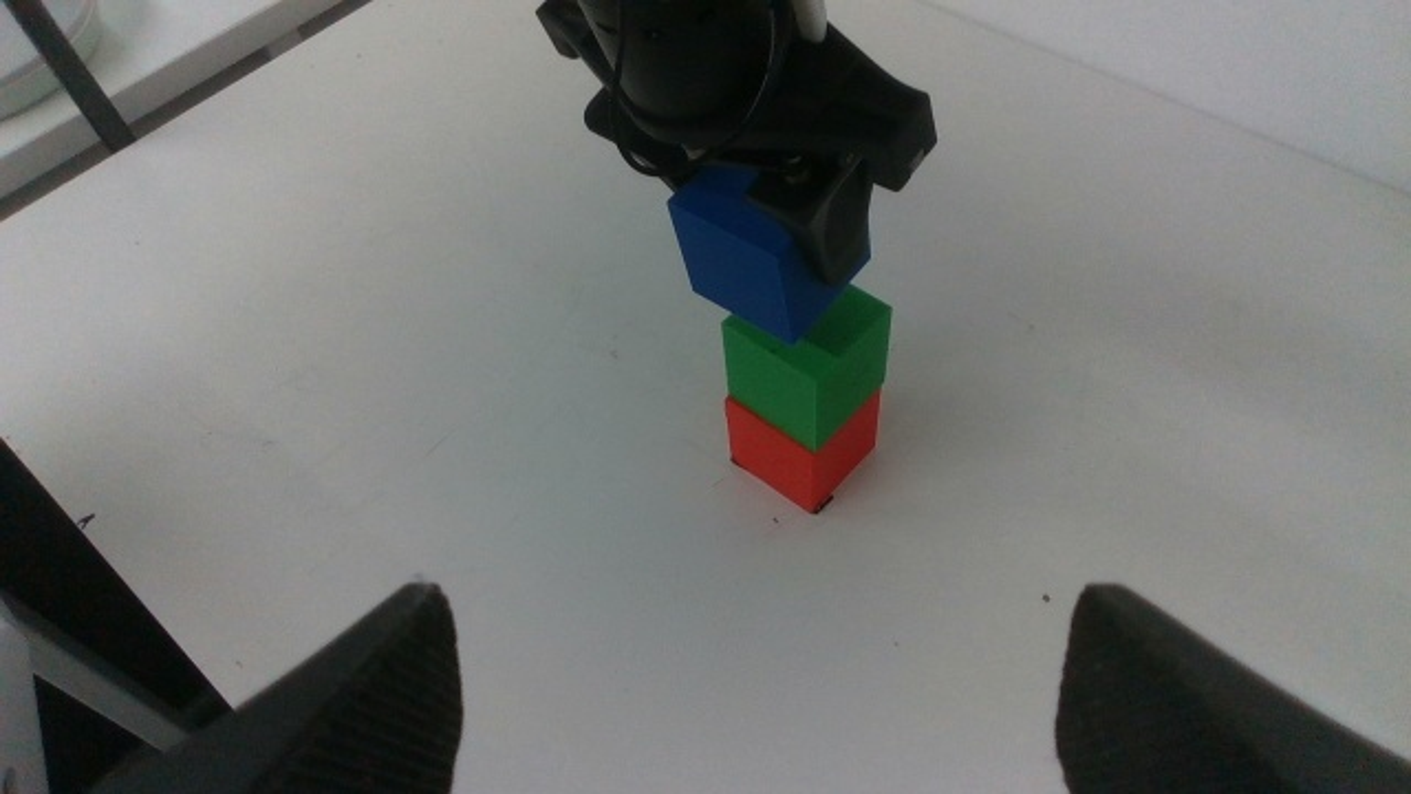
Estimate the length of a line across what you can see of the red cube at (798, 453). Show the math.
Real size ≈ 6.7 cm
Edge pixels: (730, 457), (871, 449)
Size in the image = √((871 − 730)² + (457 − 449)²) = 141 px
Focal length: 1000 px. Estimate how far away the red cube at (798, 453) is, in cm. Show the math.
Distance from the camera = focal length × real size / size in the image = 1000 × 6.7 / 141 = 47.5 cm
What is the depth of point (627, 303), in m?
0.552
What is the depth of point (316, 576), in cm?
47.2
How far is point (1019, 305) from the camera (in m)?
0.529
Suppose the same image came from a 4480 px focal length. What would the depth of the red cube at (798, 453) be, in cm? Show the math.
Distance from the camera = focal length × real size / size in the image = 4480 × 6.7 / 141 = 212.9 cm
